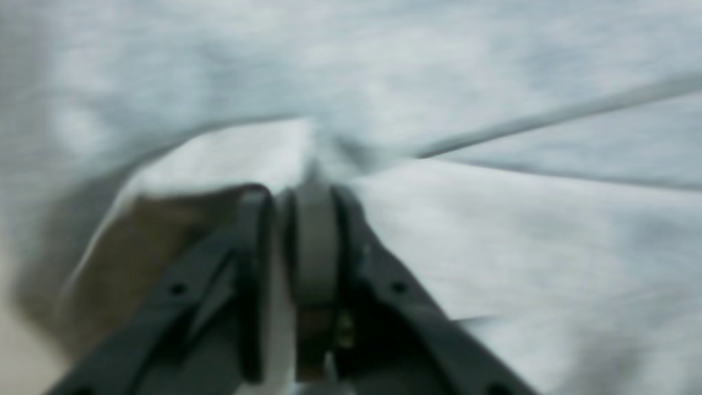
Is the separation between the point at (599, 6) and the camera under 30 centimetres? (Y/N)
Y.
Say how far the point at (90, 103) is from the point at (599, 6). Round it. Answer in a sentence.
My estimate is 16 centimetres.
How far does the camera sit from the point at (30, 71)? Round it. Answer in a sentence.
It's about 15 centimetres away.
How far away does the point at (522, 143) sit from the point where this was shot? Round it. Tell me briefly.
15 centimetres or so.
